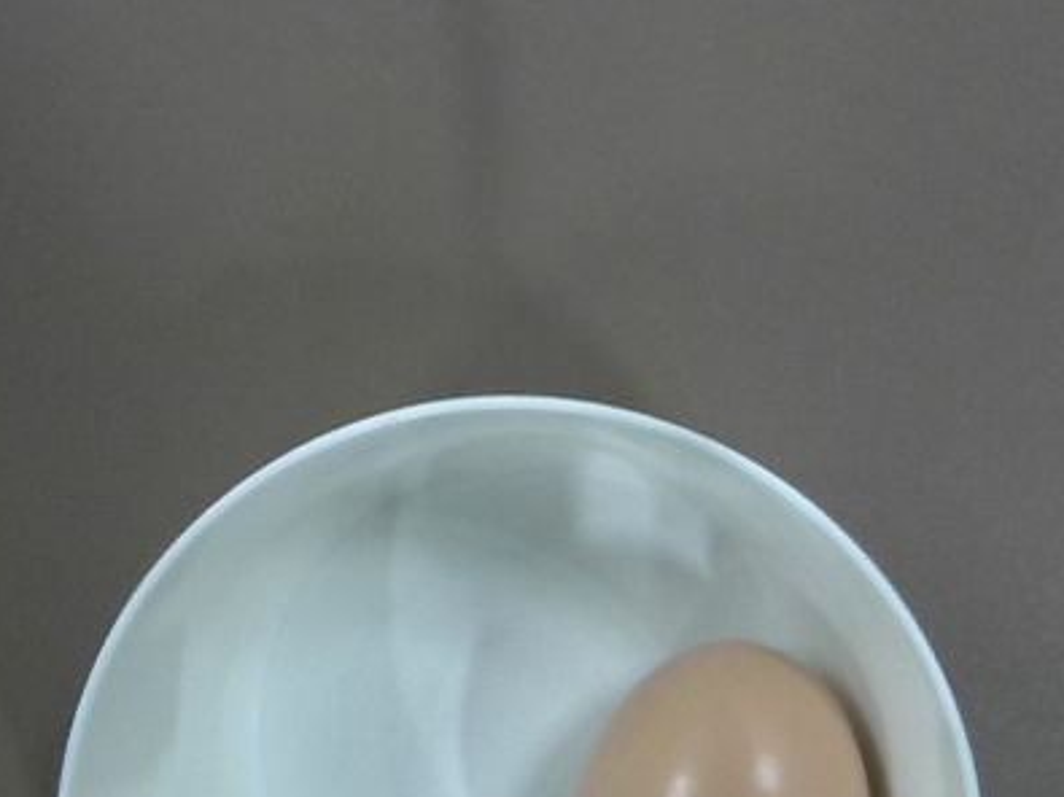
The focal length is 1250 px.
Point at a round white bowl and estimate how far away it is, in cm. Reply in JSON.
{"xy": [359, 682], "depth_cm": 20.4}
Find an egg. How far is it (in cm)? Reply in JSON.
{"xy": [725, 776], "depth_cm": 17.5}
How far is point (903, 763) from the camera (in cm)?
17.4
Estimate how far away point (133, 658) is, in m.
0.169
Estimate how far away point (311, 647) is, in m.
0.203
